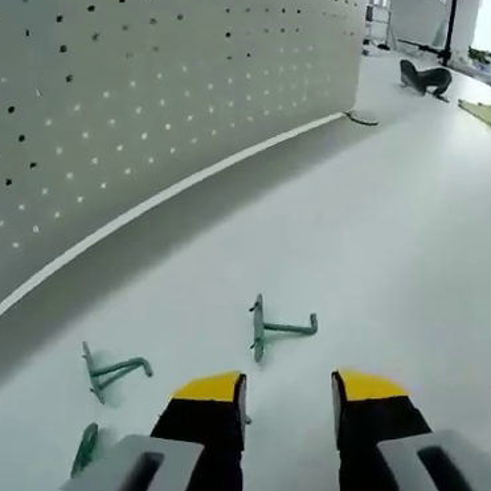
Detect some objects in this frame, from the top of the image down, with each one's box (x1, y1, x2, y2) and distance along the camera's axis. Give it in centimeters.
- dark green object: [250, 294, 318, 363]; 16.7 cm
- dark green object: [83, 341, 154, 404]; 15.1 cm

